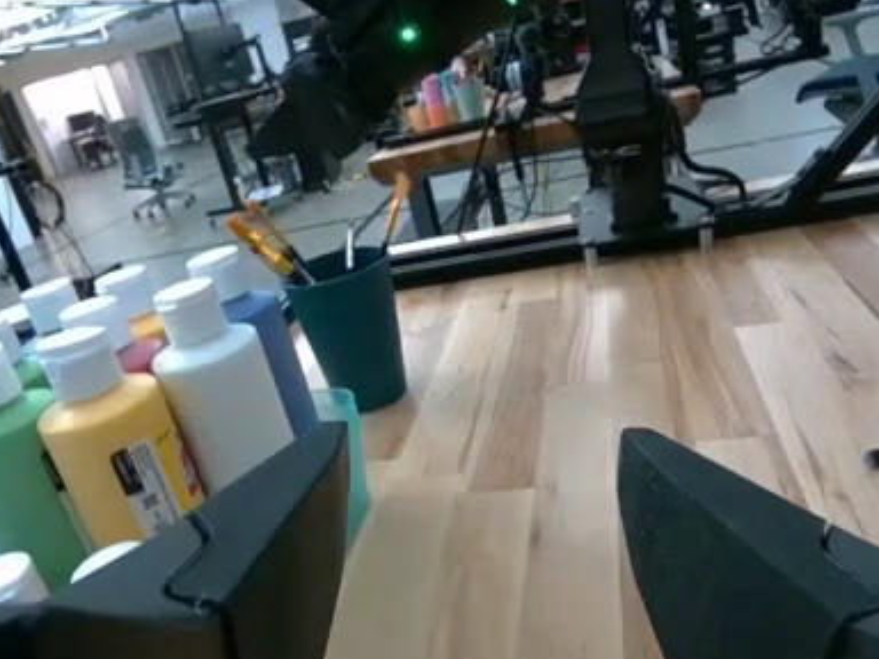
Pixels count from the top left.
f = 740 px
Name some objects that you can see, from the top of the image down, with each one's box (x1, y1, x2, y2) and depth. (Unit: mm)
- gray office chair: [108, 119, 197, 220], 4427 mm
- dark green cup: [286, 247, 407, 412], 476 mm
- white paint bottle: [151, 277, 293, 497], 299 mm
- yellow paint bottle: [37, 327, 204, 547], 272 mm

